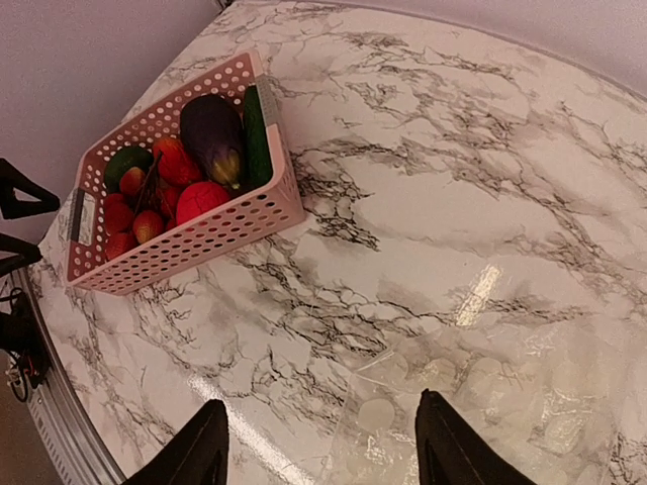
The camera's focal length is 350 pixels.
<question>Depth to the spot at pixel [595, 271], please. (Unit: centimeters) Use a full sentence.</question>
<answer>The z-distance from the camera to the spot at pixel [595, 271] is 23.1 centimetres.</answer>
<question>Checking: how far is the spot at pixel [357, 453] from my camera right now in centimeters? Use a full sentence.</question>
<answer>The distance between the camera and the spot at pixel [357, 453] comes out to 24.9 centimetres.</answer>
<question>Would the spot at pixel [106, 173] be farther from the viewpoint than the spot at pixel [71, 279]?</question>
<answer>yep</answer>
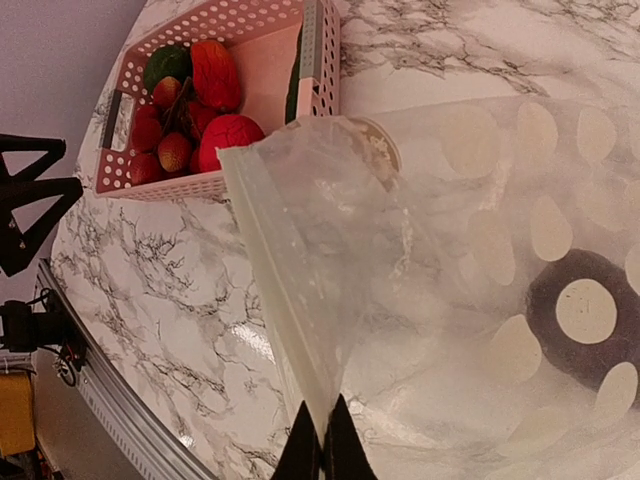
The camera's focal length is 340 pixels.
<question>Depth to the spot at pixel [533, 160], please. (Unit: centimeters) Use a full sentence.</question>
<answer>The z-distance from the camera to the spot at pixel [533, 160] is 21.8 centimetres.</answer>
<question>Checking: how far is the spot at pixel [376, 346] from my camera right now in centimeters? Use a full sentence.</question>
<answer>The distance between the camera and the spot at pixel [376, 346] comes out to 26.4 centimetres.</answer>
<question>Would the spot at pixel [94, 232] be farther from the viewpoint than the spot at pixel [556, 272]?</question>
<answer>yep</answer>
